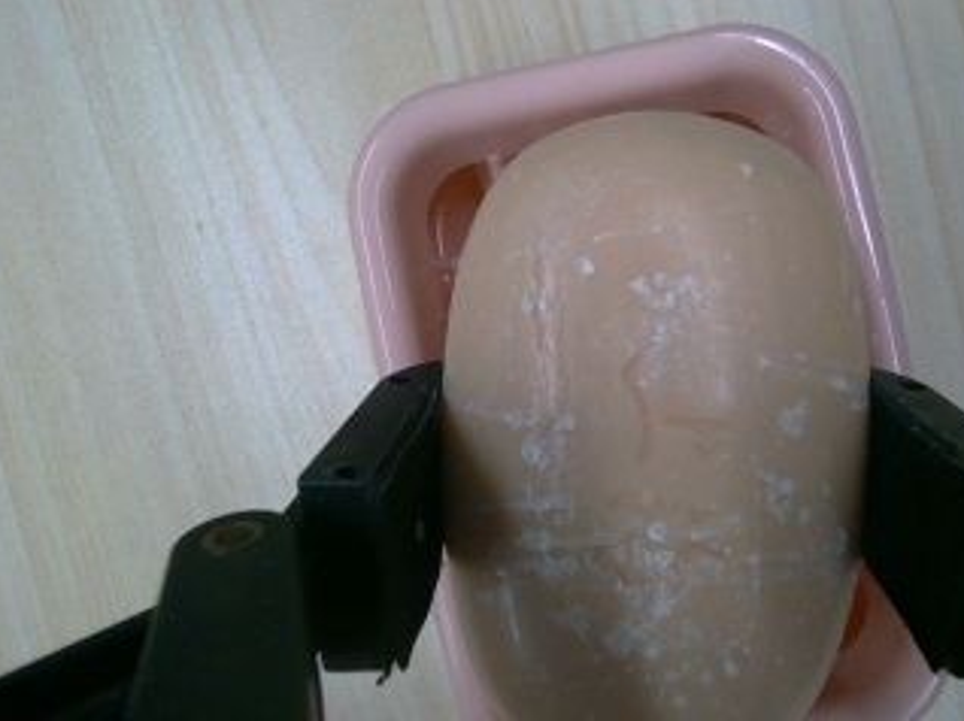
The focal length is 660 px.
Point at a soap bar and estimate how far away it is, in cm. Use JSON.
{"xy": [656, 358], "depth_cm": 7.2}
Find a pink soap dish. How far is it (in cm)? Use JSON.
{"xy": [735, 74], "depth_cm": 10.4}
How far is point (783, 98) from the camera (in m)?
0.104
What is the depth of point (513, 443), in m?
0.075
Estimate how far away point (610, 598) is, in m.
0.073
